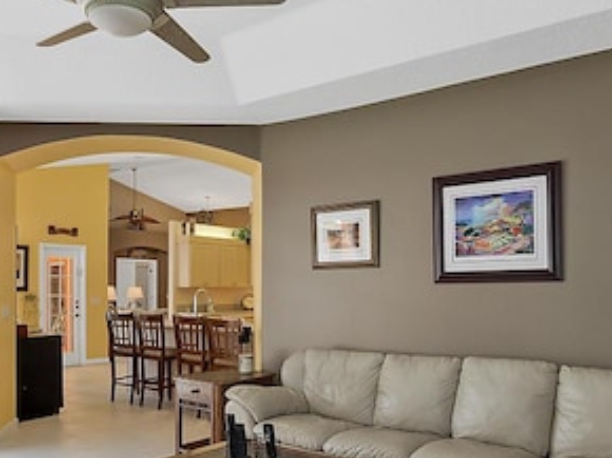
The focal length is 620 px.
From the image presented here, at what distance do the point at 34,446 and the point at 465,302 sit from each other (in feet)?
12.4

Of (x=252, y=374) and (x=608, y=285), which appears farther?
(x=252, y=374)

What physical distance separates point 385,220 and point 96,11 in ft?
9.39

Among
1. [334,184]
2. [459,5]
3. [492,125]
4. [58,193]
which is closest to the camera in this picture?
[459,5]

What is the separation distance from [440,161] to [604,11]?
4.81ft

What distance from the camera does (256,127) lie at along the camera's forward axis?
220 inches

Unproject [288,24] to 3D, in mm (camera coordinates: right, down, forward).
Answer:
(-133, -1334, 4302)

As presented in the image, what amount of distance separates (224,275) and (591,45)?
26.5ft

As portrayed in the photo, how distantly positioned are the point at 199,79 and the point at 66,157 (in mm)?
1898

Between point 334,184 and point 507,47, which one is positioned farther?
point 334,184

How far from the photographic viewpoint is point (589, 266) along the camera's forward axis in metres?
3.88

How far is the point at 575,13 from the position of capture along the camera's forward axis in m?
3.41

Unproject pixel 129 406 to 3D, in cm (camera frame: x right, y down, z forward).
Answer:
(-207, 209, 700)

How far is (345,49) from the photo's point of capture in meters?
4.17

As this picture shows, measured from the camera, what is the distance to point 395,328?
4661 mm

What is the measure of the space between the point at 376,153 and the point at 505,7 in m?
1.56

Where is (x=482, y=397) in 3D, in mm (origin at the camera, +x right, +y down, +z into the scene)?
(1071, 1047, 3778)

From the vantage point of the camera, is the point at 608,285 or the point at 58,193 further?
the point at 58,193

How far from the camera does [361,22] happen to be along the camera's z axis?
4.03 m

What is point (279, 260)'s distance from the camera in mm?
5425

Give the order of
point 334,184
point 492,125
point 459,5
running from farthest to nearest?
point 334,184 → point 492,125 → point 459,5

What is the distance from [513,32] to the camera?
3.59m

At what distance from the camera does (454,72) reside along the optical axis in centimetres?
424
